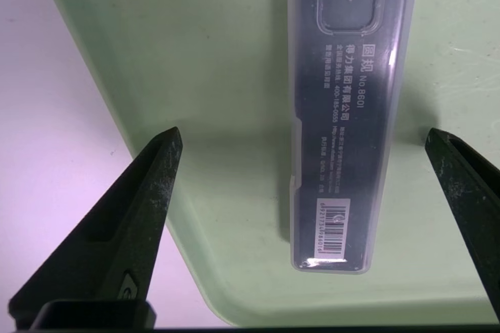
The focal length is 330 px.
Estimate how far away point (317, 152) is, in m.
0.119
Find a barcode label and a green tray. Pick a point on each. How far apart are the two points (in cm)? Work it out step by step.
Barcode label: pixel (332, 206), depth ≈ 13.0 cm
Green tray: pixel (178, 30), depth ≈ 11.6 cm
Offset across the image ≈ 8.6 cm
Depth offset = 13.0 - 11.6 = 1.4 cm
Straight-line distance = sqrt(offset across the image^2 + depth offset^2) = sqrt(8.6^2 + 1.4^2) = 8.7 cm
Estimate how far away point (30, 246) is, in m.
0.187
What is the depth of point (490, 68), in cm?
11.2
